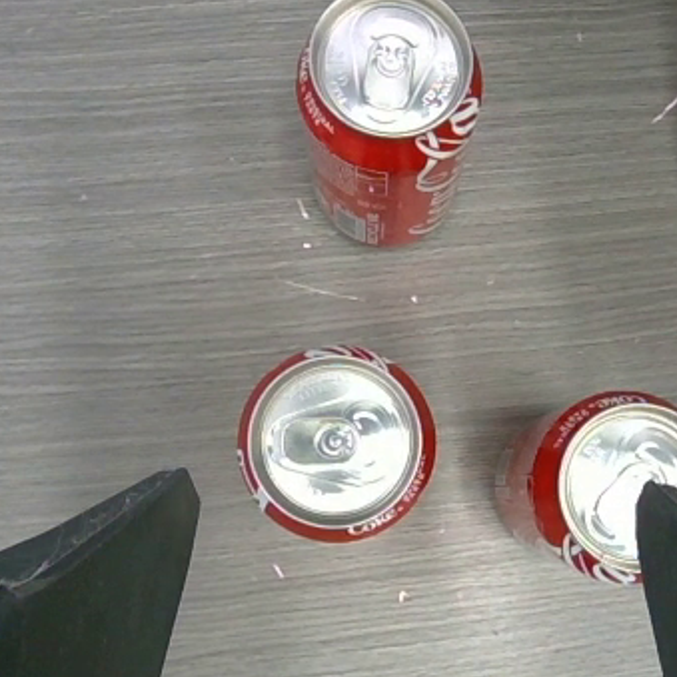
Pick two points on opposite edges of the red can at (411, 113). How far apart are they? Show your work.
Actual size ≈ 5.9 cm
Edge pixels: (302, 113), (478, 113)
Apparent size = 478 - 302 = 176 px
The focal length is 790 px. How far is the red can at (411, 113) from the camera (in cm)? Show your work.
Depth = focal length · actual size / apparent size = 790 · 5.9 / 176 = 26.5 cm
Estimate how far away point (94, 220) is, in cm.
35.9
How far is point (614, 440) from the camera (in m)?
0.250
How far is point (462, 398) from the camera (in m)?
0.362
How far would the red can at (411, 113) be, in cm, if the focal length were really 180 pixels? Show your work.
Depth = focal length · actual size / apparent size = 180 · 5.9 / 176 = 6.0 cm
